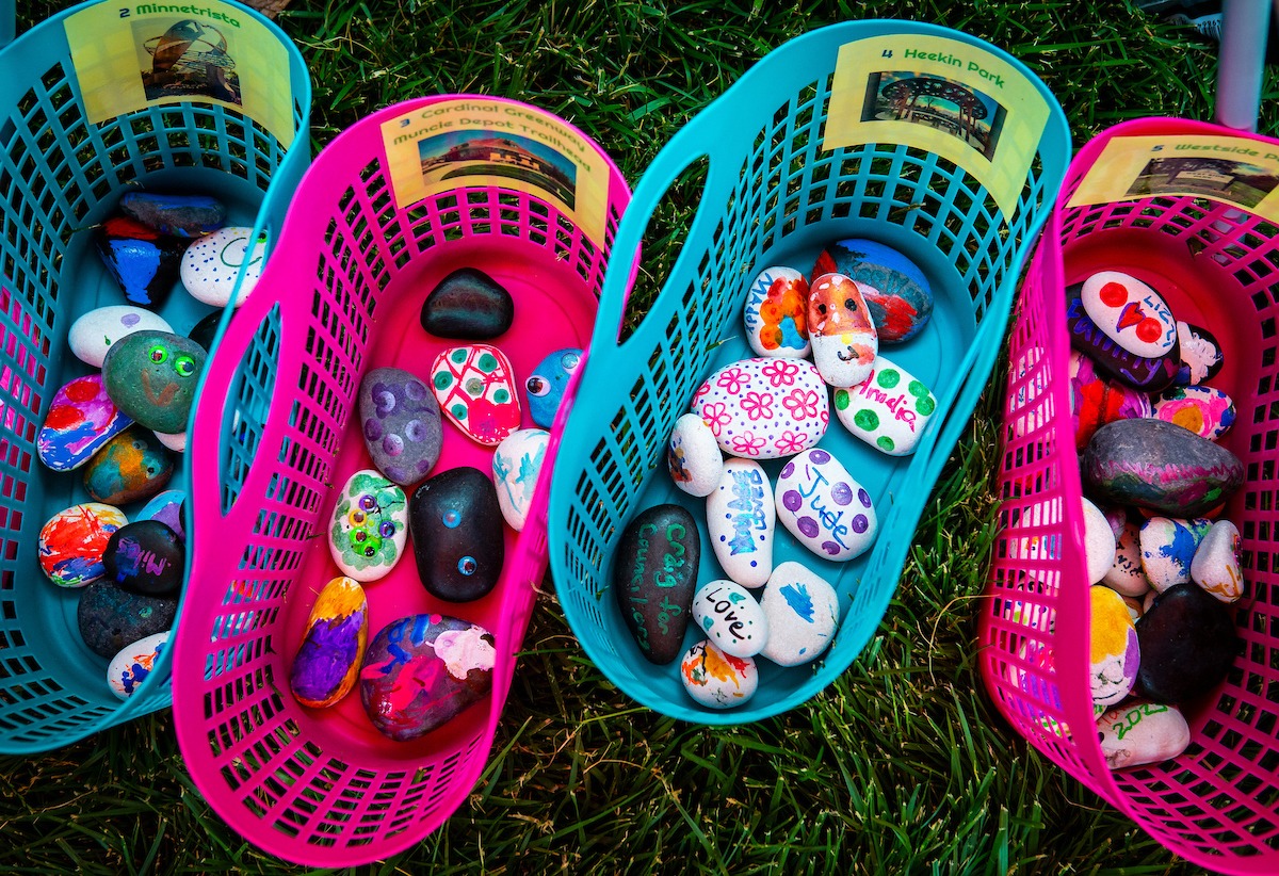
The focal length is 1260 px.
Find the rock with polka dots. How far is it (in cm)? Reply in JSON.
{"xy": [825, 506], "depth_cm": 63.8}
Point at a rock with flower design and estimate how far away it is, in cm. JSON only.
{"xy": [763, 407], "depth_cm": 64.0}
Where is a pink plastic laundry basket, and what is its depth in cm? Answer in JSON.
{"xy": [314, 448], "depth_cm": 64.9}
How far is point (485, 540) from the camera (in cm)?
64.6
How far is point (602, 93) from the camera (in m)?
0.728
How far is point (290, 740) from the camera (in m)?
0.631
